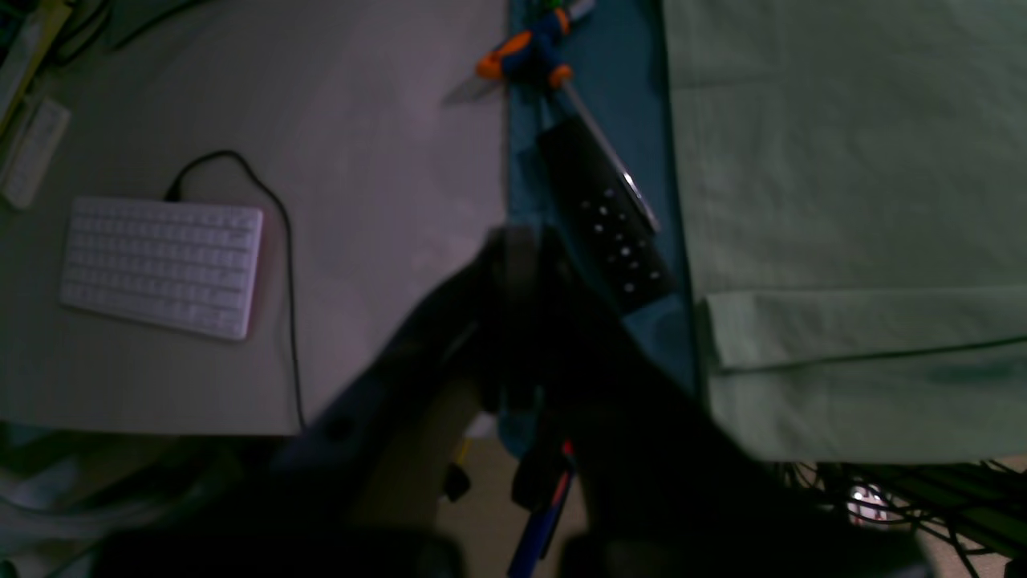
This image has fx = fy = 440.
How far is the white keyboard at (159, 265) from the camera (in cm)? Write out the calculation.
Actual size ≈ 12.4 cm
Opposite edges: (151, 324), (169, 202)
Apparent size = √((169 - 151)² + (324 - 202)²) = 123 px
Distance from the camera = focal length · actual size / apparent size = 440 · 12.4 / 123 = 44.4 cm
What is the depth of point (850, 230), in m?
0.269
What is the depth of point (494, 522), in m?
1.064
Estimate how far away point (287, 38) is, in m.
0.454
